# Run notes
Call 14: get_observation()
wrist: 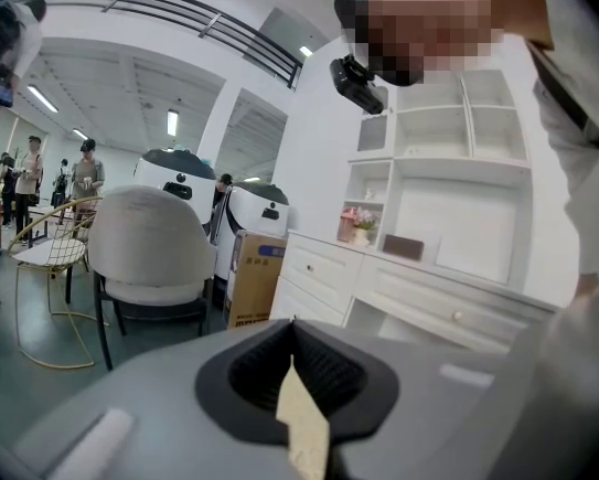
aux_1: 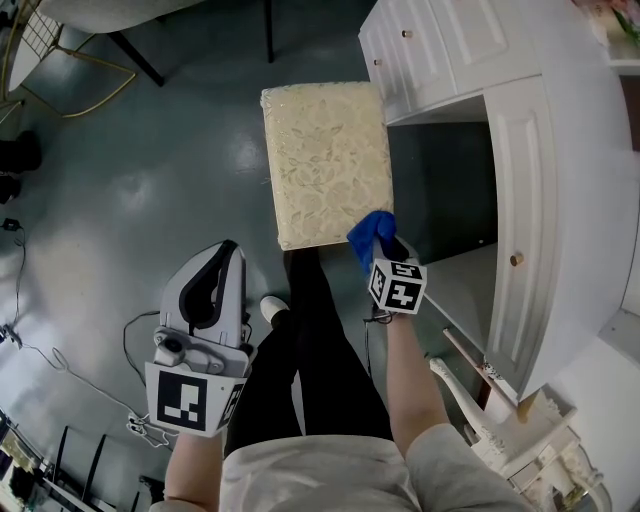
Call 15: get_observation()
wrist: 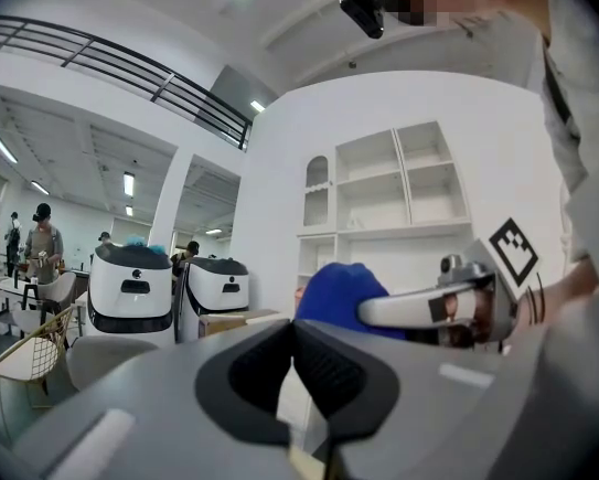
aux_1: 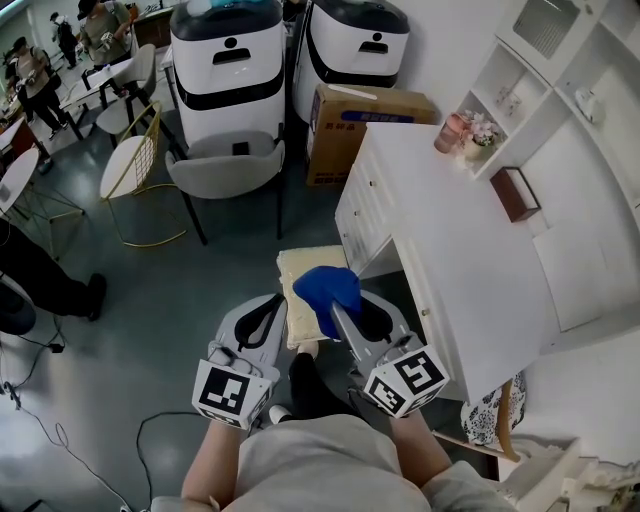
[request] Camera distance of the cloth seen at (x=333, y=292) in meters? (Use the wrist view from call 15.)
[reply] That's 0.14 meters.
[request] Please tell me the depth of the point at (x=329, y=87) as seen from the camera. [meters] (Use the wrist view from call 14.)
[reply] The camera is 1.51 meters from the point at (x=329, y=87).
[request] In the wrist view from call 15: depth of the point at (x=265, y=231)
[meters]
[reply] Looks like 1.72 meters.
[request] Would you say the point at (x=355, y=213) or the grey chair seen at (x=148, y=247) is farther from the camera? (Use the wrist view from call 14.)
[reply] The point at (x=355, y=213) is further.
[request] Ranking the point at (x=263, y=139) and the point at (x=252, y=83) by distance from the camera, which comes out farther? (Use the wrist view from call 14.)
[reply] the point at (x=263, y=139)
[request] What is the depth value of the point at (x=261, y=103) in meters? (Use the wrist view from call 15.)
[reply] I'd estimate 3.37 meters.
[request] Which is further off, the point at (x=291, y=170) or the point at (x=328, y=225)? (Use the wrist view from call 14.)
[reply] The point at (x=291, y=170) sits farther back.
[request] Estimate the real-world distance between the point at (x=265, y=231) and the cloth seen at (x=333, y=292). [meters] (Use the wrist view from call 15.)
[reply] Estimated: 1.63 meters.
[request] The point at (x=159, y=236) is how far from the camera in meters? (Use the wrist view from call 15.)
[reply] Close to 1.45 meters.
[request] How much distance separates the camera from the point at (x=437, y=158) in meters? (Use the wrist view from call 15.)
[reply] 0.86 meters, roughly.
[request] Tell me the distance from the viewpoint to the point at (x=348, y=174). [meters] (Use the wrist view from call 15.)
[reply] I'd estimate 1.21 meters.
